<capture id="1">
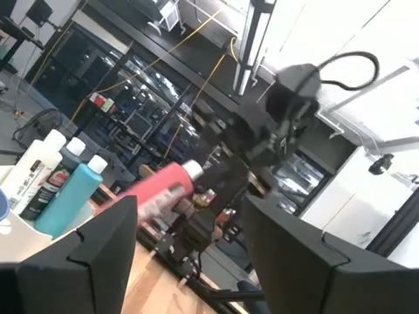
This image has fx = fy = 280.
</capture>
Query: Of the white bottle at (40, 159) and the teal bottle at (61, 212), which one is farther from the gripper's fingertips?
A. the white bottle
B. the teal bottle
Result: B
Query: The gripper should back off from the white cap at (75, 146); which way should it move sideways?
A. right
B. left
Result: A
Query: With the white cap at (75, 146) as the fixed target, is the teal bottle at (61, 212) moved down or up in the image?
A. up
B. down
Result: A
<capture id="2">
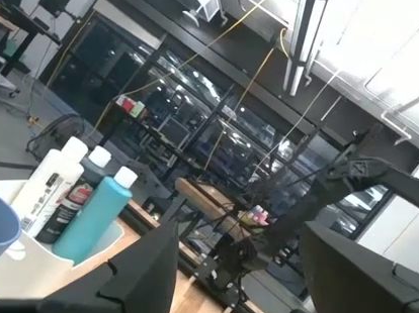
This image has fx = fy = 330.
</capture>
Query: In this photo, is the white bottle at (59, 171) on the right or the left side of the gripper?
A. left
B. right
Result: A
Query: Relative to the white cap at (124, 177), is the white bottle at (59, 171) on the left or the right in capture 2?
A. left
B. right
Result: A
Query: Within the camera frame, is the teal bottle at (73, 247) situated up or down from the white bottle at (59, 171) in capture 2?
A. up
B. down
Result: B
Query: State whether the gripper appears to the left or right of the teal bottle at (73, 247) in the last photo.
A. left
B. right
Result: B
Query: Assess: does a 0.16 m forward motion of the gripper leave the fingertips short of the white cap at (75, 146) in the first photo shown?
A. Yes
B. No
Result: A
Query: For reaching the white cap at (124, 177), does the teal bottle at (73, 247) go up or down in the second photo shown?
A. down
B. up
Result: B
